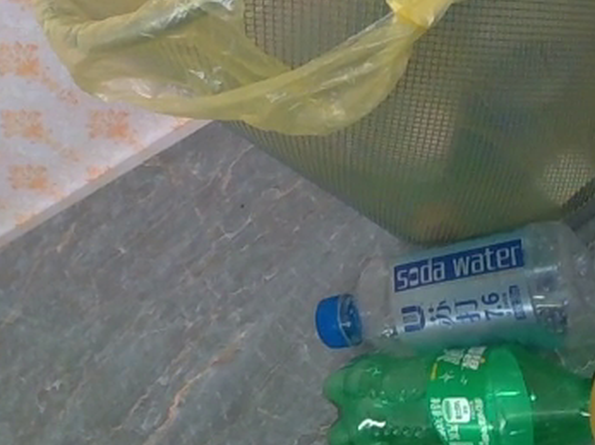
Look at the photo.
**Question:** If a pan meant to centre the green bottle at (498,408) went the right way but far too far, which edge of the view would the green bottle at (498,408) drift toward, right or left?
**Answer:** left

**Question:** Reading the picture like a line of English text, which of the blue cap at (338,314) or the green bottle at (498,408) would you reach last?
**Answer:** the green bottle

**Question:** Which of left or right would make the claim 'the blue cap at (338,314) isn't on the gripper's ___' a lie, judging by the camera view?
**Answer:** right

**Question:** In a coordinate system for this image where y increases upward, would the blue cap at (338,314) get a higher y value than the green bottle at (498,408)?
**Answer:** yes

